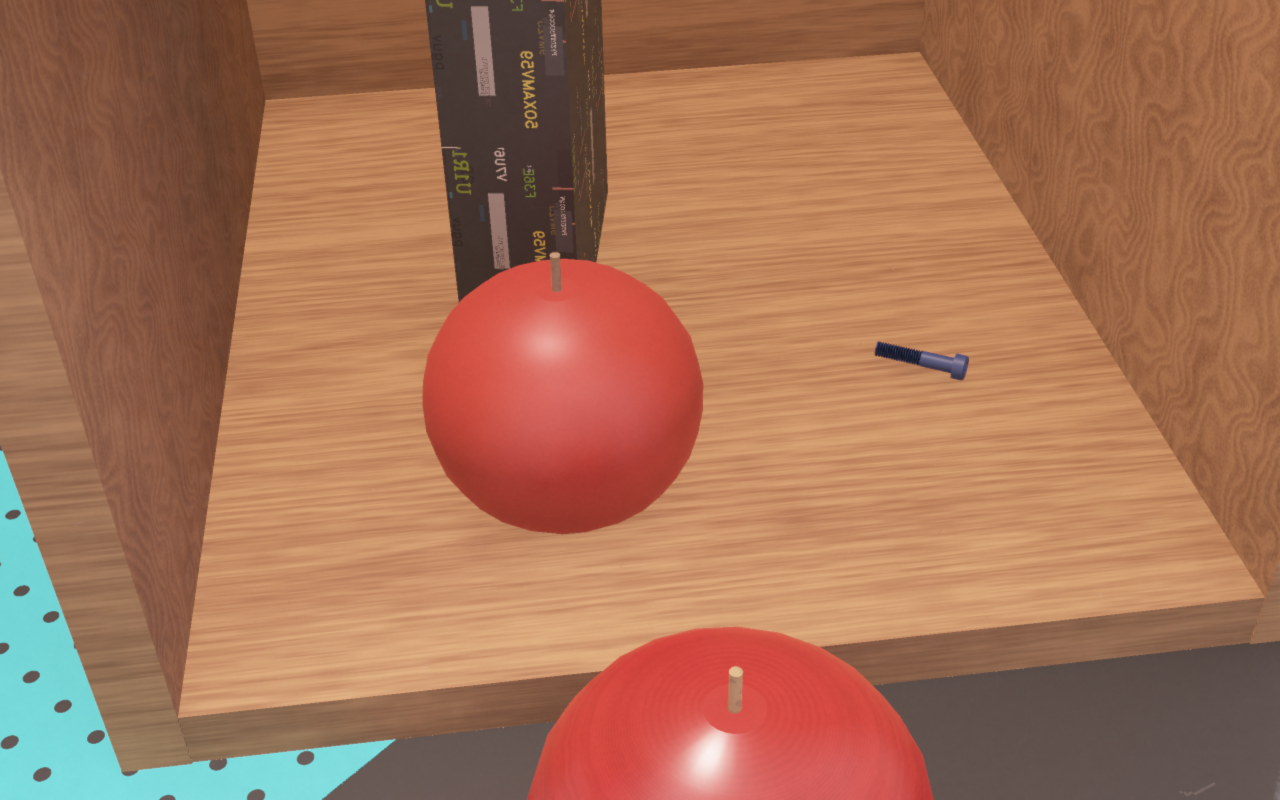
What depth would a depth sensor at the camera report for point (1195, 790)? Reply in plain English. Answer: I'd estimate 35.3 cm.
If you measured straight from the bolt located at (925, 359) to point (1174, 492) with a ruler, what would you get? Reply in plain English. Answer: Around 8.2 cm.
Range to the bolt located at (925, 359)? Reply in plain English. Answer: It's roughly 45.0 cm from the lens.
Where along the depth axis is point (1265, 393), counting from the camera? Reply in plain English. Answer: Approximately 36.9 cm.
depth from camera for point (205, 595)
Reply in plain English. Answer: Approximately 38.5 cm.
